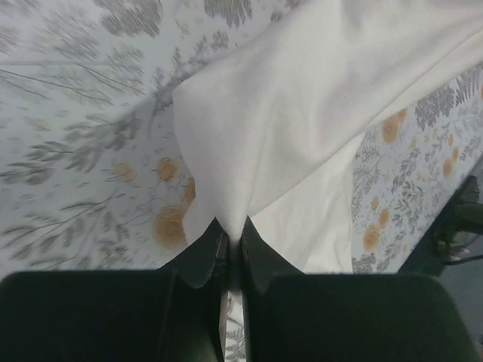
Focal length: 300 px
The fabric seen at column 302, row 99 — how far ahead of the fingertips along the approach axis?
3.4 inches.

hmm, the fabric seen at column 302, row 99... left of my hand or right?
Right.

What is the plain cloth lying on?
The plain cloth is lying on a light surface with a printed floral pattern.

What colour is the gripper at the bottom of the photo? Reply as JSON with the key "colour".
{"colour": "black"}

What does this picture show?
A black gripper is at a piece of plain whitish-grey cloth that lies over a light surface with a floral pattern.

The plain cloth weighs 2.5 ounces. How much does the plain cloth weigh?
The plain cloth weighs 2.5 ounces.

